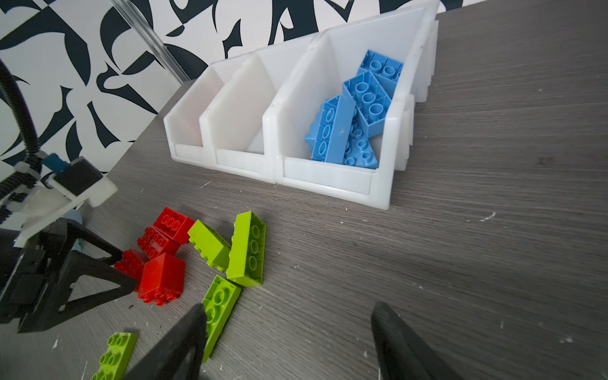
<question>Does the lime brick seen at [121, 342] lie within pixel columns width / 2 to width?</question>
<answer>no</answer>
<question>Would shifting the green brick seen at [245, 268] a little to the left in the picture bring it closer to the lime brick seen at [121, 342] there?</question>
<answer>yes</answer>
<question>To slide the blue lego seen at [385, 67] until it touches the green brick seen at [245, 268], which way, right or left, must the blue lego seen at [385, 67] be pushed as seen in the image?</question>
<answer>left</answer>
